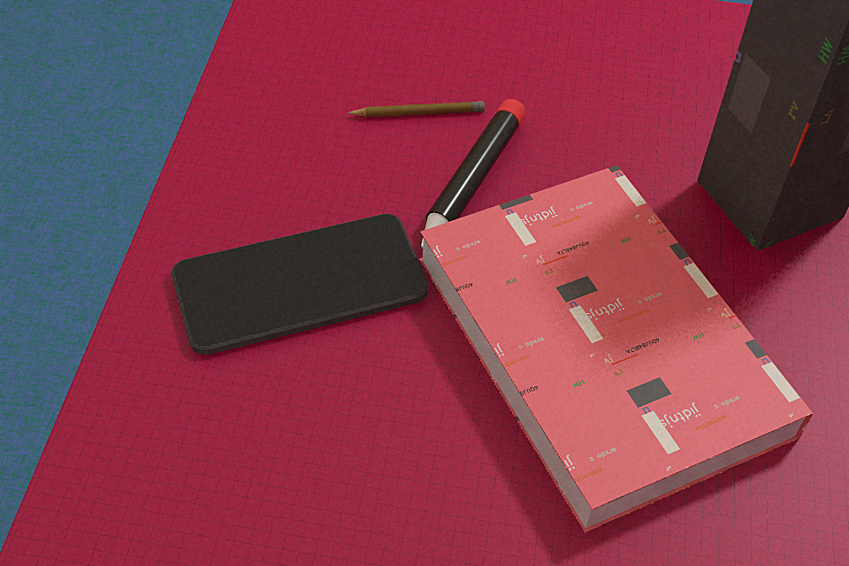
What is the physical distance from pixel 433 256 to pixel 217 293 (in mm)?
135

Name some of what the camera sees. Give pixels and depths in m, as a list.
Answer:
- phone (297,283): 0.727 m
- book (609,345): 0.681 m

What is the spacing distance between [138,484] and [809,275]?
0.44 meters

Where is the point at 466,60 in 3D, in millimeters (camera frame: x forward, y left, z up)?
(874, -31, 167)

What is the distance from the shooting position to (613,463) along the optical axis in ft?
2.07

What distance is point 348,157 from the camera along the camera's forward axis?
0.81 m

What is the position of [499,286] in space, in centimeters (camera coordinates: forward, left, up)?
(70.5, -4.5, -0.2)

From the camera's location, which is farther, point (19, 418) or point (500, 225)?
point (19, 418)

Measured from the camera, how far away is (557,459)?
64.2cm

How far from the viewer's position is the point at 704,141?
0.83 m

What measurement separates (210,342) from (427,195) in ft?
0.61

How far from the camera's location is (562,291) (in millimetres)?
704

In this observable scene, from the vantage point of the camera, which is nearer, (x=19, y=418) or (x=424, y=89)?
(x=424, y=89)

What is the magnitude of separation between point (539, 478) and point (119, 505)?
232 mm

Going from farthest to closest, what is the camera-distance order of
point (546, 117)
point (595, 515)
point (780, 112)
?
point (546, 117)
point (780, 112)
point (595, 515)

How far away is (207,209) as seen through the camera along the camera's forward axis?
0.77m

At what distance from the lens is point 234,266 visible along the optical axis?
28.87 inches

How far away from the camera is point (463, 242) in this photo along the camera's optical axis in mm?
726
